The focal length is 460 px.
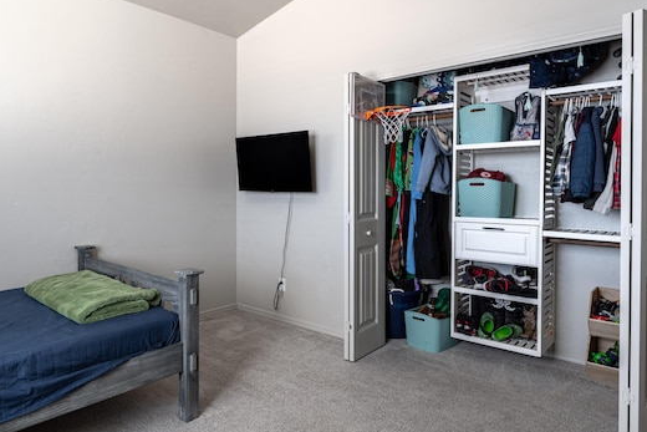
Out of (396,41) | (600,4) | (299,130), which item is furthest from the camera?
(299,130)

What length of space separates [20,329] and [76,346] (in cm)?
36

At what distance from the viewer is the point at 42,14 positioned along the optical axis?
9.90 feet

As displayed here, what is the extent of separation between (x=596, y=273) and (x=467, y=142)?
48.4 inches

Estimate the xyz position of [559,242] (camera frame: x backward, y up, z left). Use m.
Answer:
(-3.22, -0.17, -1.59)

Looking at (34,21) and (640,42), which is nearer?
(640,42)

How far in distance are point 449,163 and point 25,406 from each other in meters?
3.00

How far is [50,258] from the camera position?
315 centimetres

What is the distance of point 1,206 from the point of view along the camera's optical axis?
289cm

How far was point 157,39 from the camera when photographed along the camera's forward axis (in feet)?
12.2

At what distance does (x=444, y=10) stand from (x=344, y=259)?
1927mm

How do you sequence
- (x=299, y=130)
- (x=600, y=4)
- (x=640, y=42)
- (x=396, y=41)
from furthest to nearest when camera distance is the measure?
1. (x=299, y=130)
2. (x=396, y=41)
3. (x=600, y=4)
4. (x=640, y=42)

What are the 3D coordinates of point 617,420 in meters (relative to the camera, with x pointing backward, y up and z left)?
(-2.54, -1.06, -1.53)

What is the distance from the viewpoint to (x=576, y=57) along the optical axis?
297 cm

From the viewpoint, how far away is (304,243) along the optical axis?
13.3ft

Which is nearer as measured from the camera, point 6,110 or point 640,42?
point 640,42

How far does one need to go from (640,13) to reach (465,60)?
3.56 feet

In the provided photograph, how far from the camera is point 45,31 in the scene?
304cm

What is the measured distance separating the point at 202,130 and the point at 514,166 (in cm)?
264

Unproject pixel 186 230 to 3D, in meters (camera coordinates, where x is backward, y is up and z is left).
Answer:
(-4.05, -0.13, 1.23)

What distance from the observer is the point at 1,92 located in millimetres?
2851

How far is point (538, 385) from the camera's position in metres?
2.96

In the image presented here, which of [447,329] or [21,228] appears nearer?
[21,228]
